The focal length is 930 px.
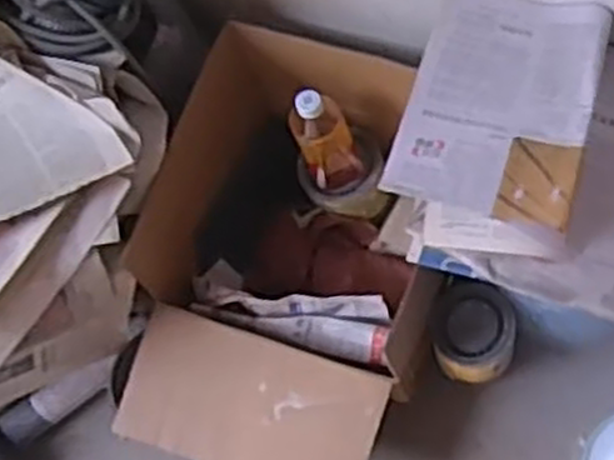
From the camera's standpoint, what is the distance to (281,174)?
4.651ft

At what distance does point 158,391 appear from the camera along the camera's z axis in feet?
4.168

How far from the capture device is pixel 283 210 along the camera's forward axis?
142.0 cm

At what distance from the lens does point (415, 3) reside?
44.37 inches

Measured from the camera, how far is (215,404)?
123.4 cm

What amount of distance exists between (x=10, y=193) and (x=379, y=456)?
22.32 inches

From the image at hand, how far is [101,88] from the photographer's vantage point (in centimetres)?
109.1

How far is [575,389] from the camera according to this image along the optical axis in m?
1.281

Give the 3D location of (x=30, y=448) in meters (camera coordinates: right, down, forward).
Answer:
(-0.353, 0.291, 1.385)

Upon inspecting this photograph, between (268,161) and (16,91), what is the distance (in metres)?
0.387

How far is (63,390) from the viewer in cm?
138.3

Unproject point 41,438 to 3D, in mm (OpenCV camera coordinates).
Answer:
(-341, 280, 1391)

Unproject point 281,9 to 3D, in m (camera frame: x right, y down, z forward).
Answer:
(-0.025, -0.285, 1.223)

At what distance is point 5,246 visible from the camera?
3.532 ft
